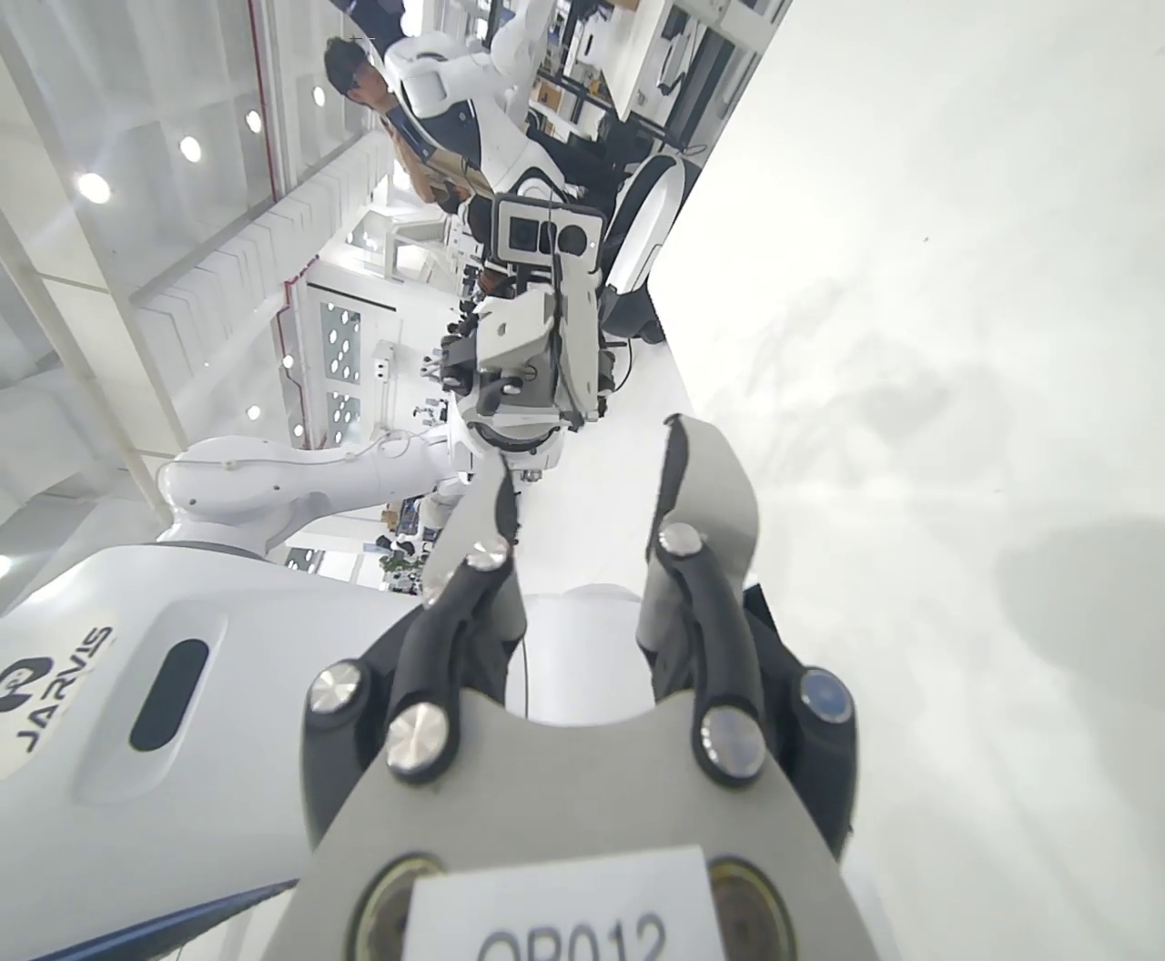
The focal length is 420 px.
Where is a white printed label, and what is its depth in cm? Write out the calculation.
Position in the image: (644, 905)
Edge pixels: (410, 903), (712, 903)
Span in the image = 712 - 410 = 302 px
Actual span ≈ 3.3 cm
Distance = focal length * actual span / span in the image = 420 * 3.3 / 302 = 4.6 cm
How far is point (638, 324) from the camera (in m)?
1.775
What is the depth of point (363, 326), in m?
5.326
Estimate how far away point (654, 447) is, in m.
1.947
